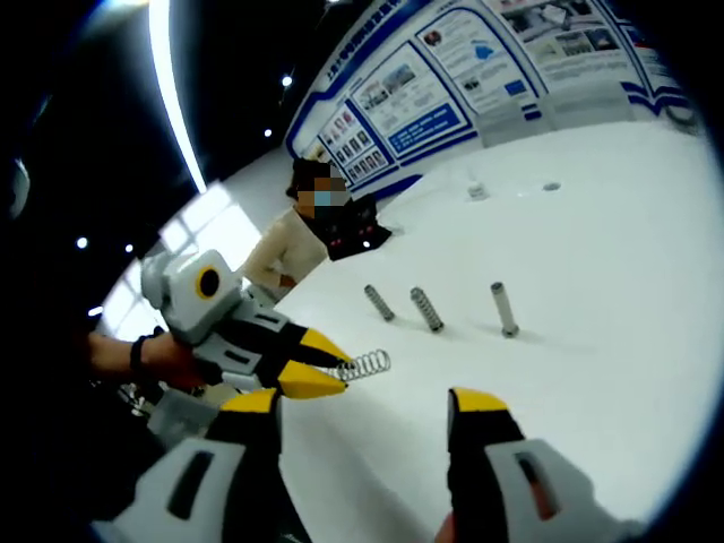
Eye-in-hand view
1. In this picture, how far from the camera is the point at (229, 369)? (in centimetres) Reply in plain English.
In this image, the depth of the point at (229, 369) is roughly 14.7 centimetres.
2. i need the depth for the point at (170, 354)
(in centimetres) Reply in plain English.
In this image, the depth of the point at (170, 354) is roughly 16.5 centimetres.
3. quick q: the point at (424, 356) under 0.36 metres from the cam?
yes
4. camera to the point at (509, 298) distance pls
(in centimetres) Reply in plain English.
From where the picture was taken, the point at (509, 298) is about 22.0 centimetres away.
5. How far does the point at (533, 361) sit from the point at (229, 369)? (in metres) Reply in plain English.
The segment joining the point at (229, 369) and the point at (533, 361) has a length of 0.239 metres.
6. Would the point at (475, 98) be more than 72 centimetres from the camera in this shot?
yes
